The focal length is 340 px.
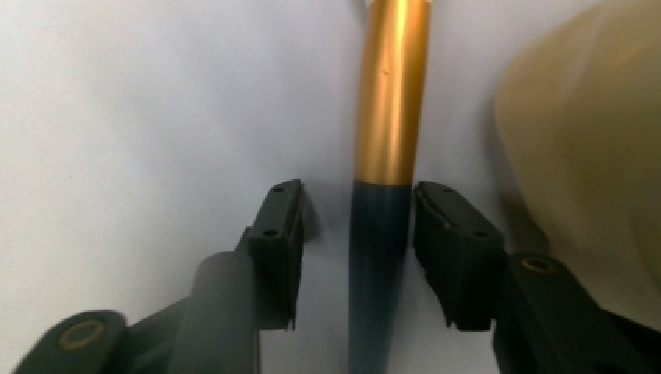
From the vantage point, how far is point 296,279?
78 mm

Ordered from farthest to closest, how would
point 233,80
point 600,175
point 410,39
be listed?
point 233,80 > point 410,39 > point 600,175

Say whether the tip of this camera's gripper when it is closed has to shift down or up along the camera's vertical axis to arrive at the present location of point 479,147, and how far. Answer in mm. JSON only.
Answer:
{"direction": "up", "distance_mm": 21}

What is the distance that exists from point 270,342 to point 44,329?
0.266ft

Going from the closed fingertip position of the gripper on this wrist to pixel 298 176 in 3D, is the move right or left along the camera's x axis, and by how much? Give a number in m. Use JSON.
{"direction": "left", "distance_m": 0.019}

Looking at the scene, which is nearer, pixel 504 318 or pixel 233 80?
pixel 504 318

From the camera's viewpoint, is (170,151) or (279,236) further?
(170,151)

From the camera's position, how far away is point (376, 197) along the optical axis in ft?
0.305

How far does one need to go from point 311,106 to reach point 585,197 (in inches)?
2.89

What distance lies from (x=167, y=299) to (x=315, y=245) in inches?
2.18

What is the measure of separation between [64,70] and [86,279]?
6.9 centimetres

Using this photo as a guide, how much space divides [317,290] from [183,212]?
0.169 feet

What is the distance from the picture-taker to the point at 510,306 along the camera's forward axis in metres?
0.063

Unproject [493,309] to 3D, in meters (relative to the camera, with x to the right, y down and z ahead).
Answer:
(0.035, 0.026, 0.071)

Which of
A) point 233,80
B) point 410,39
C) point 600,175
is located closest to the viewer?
point 600,175

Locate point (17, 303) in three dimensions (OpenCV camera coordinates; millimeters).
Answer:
(-109, 41, 118)

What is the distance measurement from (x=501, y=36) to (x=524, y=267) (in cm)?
7.1

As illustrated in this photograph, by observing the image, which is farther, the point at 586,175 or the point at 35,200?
the point at 35,200

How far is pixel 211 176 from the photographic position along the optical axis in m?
0.109

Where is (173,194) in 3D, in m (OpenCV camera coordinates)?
(-0.051, 0.002, 0.110)

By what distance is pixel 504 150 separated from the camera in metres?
0.104

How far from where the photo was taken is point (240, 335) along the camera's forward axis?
50 millimetres

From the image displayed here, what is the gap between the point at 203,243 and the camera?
0.369 feet

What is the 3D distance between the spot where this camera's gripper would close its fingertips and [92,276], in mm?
93

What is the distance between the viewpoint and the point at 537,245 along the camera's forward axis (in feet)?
0.357

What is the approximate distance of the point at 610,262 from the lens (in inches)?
2.79

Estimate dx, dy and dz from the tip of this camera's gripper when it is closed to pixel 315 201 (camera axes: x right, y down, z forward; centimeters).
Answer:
(-1.3, -0.4, -0.3)
